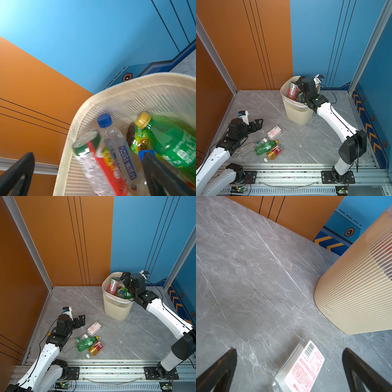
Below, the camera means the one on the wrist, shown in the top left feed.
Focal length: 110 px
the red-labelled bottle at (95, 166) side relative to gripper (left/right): Right
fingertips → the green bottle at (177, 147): 16.4 centimetres
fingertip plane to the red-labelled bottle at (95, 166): 5.2 centimetres
